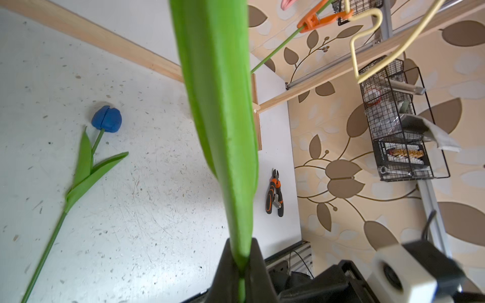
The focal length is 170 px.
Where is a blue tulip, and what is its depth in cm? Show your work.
Pixel: (106, 119)
Edges: (103, 129), (112, 108)
Size in the image = √((112 - 103)² + (129 - 108)²) = 23 px
True size ≈ 3.6 cm
Distance from the camera = focal length × true size / size in the image = 170 × 3.6 / 23 = 26.6 cm
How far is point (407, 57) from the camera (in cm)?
62.2
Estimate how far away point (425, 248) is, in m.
0.142
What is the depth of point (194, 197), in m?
0.392
